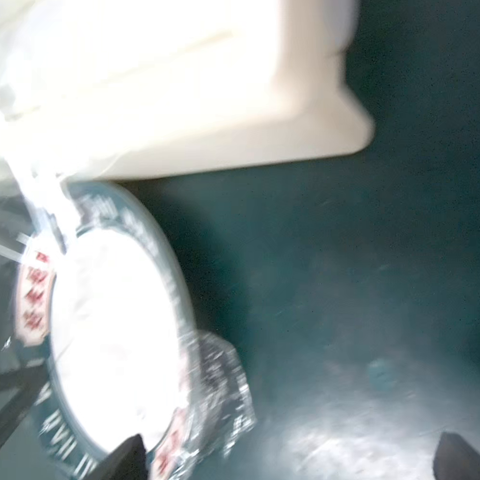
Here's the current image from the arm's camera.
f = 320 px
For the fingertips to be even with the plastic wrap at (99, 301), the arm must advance 5.3in.
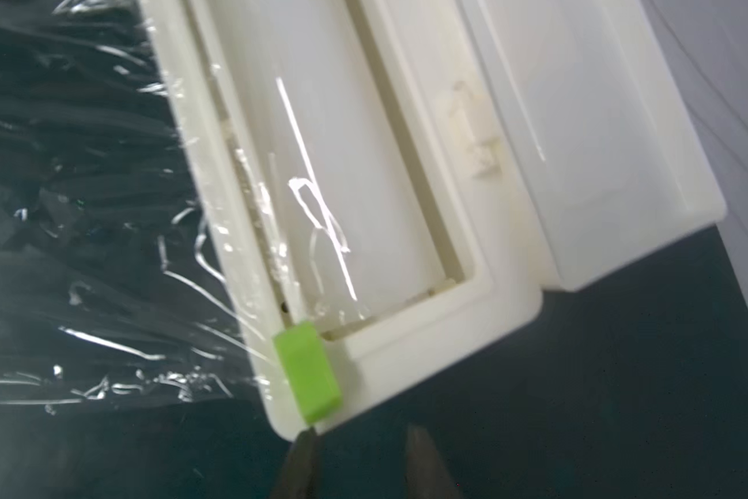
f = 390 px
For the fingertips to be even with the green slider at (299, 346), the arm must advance 0.7in.
